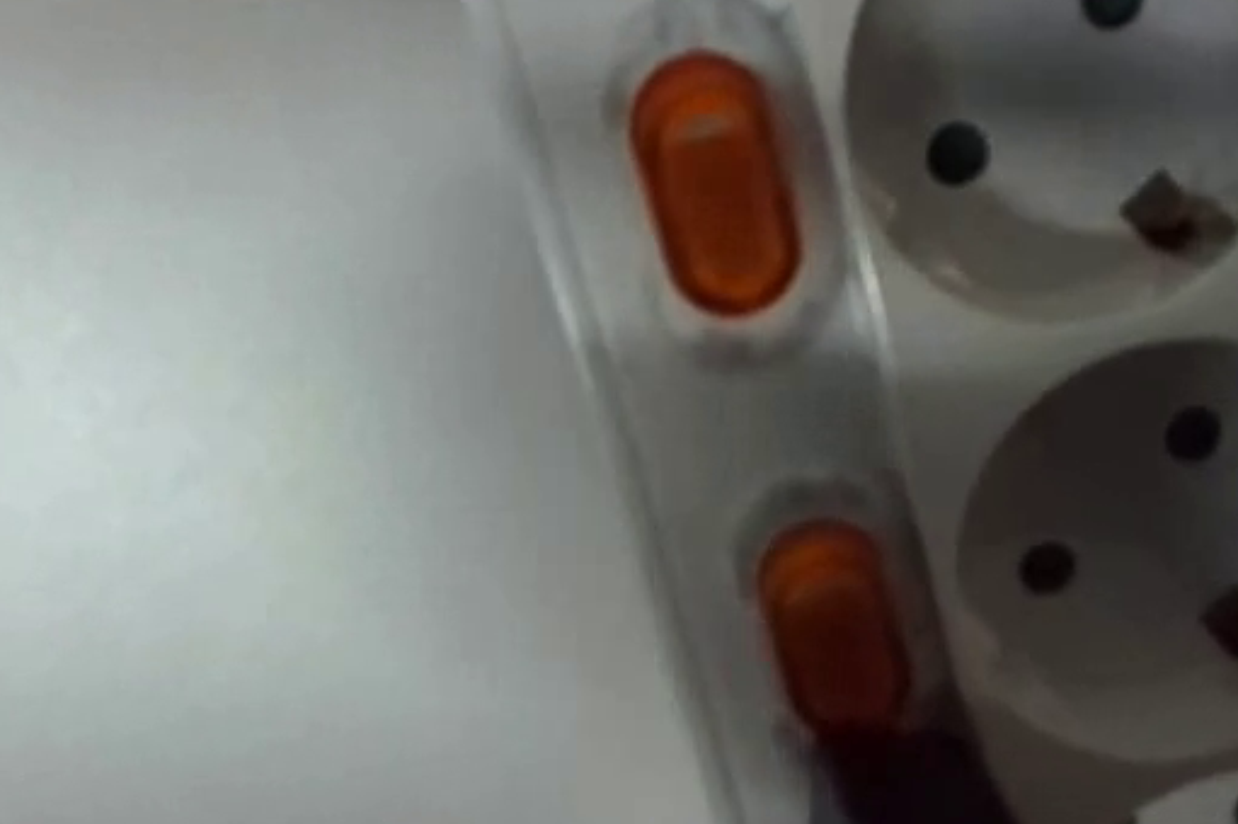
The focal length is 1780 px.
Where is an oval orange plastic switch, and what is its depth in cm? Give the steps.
Pixel: (837, 616)
Edges: (806, 522), (860, 736)
Size in pixels = sqrt((860 - 806)^2 + (736 - 522)^2) = 221 px
Physical size: about 2.1 cm
Distance = focal length * physical size / size in pixels = 1780 * 2.1 / 221 = 16.9 cm
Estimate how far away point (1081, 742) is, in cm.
17.1
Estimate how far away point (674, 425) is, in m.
0.161
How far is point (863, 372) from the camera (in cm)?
15.9
